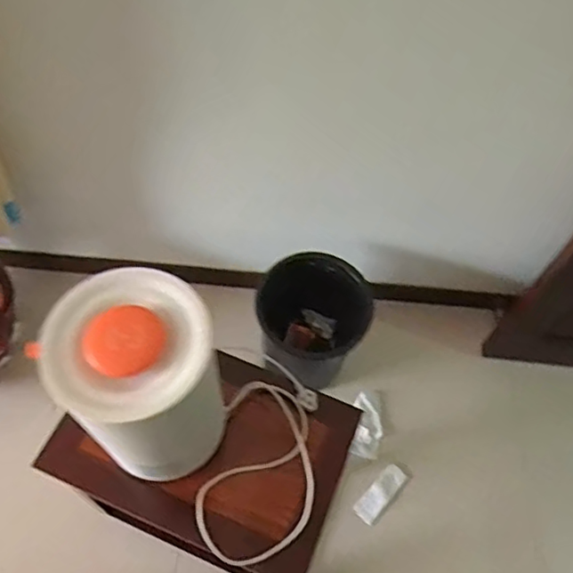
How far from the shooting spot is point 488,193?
1.531m

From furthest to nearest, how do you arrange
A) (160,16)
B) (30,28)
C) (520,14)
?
(520,14) > (160,16) > (30,28)

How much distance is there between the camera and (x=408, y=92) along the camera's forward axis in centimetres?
146.6

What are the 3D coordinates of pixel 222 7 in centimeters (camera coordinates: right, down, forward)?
(-13.6, -59.8, 127.1)

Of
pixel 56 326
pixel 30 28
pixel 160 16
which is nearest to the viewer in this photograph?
pixel 56 326

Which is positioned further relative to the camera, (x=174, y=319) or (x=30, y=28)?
(x=30, y=28)

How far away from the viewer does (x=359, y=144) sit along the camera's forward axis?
5.063 feet

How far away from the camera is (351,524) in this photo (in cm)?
127.0

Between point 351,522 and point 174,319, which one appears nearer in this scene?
point 174,319

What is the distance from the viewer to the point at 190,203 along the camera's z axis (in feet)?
4.928

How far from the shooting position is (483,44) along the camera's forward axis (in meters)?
1.417

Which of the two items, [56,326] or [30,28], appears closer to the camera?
[56,326]

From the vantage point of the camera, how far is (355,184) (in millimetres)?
1565

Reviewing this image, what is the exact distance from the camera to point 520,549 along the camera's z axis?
4.177 ft

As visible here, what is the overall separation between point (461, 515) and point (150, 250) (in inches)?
38.27

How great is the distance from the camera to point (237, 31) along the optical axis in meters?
1.338

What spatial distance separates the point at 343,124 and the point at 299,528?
1032 millimetres

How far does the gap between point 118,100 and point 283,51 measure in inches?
15.81

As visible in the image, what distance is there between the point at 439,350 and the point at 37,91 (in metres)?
1.053

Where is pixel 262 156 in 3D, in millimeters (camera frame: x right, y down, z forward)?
(-61, -337, 1533)

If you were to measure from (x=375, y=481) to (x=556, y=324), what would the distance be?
1.741 ft

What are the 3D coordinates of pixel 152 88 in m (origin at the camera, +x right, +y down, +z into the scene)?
(-0.302, -0.447, 1.339)

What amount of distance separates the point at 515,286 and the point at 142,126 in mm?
1011
